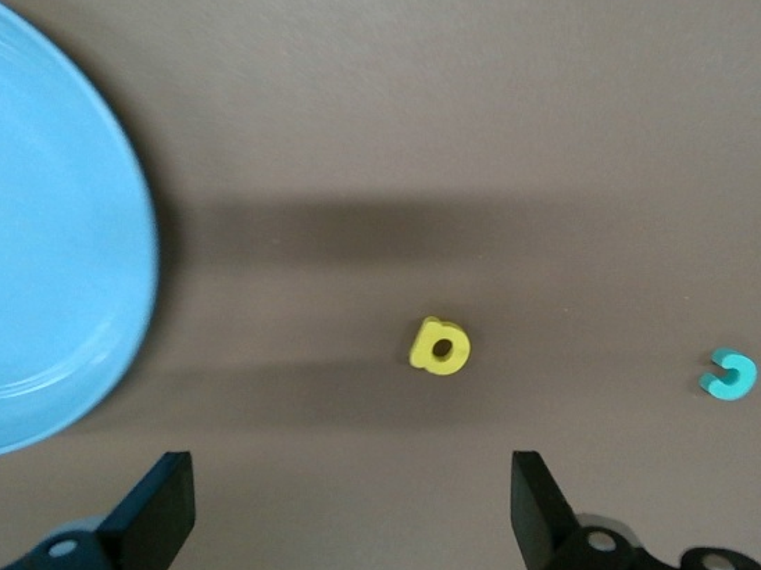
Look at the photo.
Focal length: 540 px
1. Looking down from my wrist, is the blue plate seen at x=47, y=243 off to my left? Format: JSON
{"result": true}
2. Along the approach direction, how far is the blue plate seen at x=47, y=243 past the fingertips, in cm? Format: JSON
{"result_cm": 6.8}
